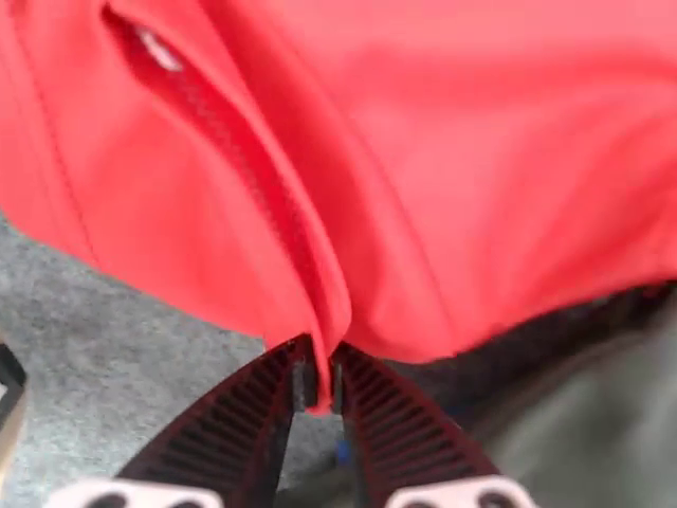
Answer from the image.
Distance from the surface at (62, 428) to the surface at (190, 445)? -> 5.2 inches
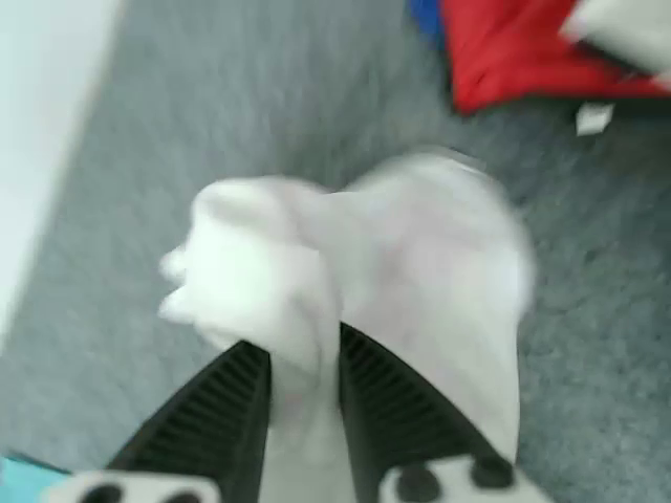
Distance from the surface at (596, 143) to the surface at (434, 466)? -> 10.0 inches
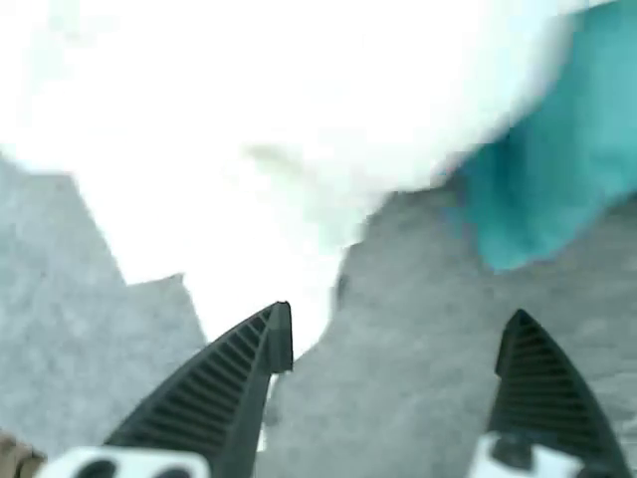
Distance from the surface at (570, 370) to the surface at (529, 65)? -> 4.2 inches
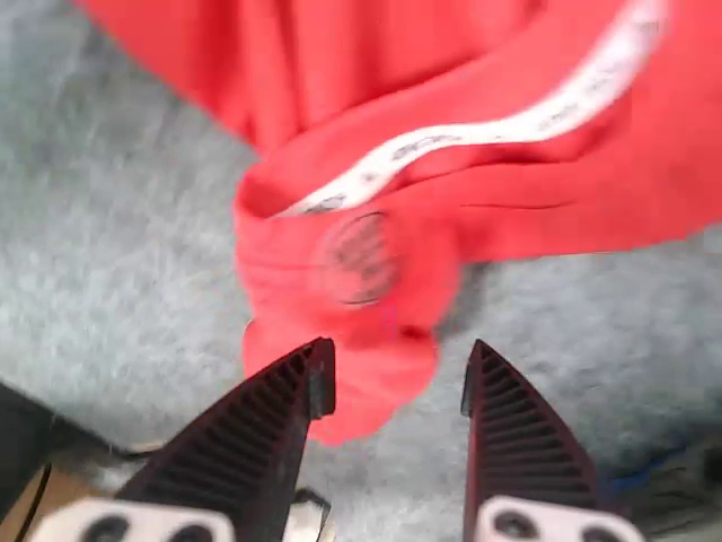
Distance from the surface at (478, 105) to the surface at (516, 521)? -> 4.9 inches
